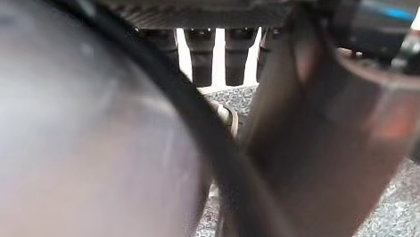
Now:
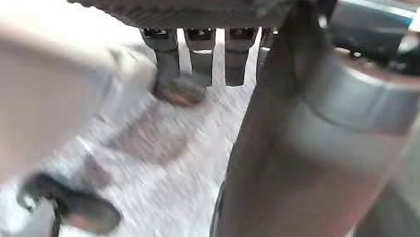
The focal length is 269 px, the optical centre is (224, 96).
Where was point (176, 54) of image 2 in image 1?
on the gripper
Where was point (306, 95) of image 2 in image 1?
on the gripper
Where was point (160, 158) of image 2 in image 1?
hidden
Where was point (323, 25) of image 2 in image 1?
on the gripper
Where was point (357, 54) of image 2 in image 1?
on the gripper
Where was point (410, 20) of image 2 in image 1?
on the gripper
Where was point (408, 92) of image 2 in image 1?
on the gripper
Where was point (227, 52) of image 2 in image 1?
on the gripper
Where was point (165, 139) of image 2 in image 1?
hidden
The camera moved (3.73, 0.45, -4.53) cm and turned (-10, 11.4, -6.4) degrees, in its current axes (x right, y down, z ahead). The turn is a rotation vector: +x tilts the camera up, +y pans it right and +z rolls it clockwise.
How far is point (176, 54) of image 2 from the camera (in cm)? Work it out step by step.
Match in image 1: it moves with the camera, so can't triangulate
Estimated depth: about 14.9 cm
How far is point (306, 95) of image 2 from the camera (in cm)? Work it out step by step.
Match in image 1: it moves with the camera, so can't triangulate
Estimated depth: about 5.5 cm
